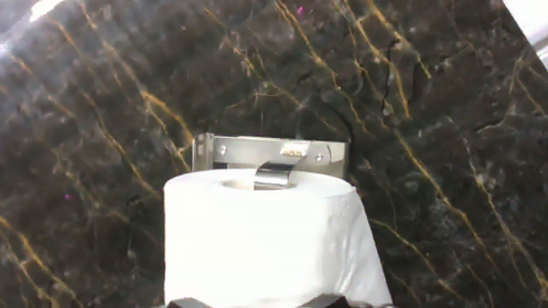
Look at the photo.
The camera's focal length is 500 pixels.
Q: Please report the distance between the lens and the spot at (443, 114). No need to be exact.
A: 13 inches.
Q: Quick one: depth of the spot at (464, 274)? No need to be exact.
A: 14 inches.
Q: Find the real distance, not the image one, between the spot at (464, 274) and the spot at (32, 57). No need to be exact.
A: 13 inches.
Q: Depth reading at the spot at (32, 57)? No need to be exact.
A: 14 inches.
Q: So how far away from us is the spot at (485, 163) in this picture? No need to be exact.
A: 13 inches.
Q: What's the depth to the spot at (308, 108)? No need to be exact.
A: 13 inches.
